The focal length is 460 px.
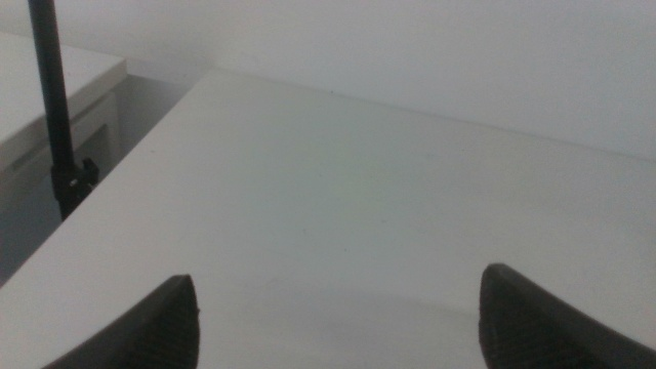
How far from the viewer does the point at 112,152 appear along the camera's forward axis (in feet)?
2.009

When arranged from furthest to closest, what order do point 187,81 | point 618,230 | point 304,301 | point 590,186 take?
point 187,81
point 590,186
point 618,230
point 304,301

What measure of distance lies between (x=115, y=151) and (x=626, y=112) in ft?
2.166

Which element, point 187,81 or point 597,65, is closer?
point 597,65

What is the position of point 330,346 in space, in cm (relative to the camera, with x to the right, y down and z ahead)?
(0.2, 10.1, 28.8)

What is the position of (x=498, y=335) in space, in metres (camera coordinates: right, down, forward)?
(0.040, 0.035, 0.108)

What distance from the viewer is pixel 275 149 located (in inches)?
18.79

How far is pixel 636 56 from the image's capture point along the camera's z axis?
0.551 m

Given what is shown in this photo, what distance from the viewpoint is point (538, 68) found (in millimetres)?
570

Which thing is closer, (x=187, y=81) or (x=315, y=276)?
(x=315, y=276)

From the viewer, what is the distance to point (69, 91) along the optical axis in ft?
1.610

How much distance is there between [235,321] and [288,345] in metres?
0.037

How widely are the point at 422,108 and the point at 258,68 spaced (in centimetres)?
22.1

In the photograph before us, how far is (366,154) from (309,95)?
0.484 ft

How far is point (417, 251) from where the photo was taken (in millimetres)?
378

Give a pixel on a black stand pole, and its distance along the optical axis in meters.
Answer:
(53, 113), 0.386 meters

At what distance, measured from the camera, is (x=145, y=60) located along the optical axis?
62.2 cm

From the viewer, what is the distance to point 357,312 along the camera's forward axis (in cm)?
31.5
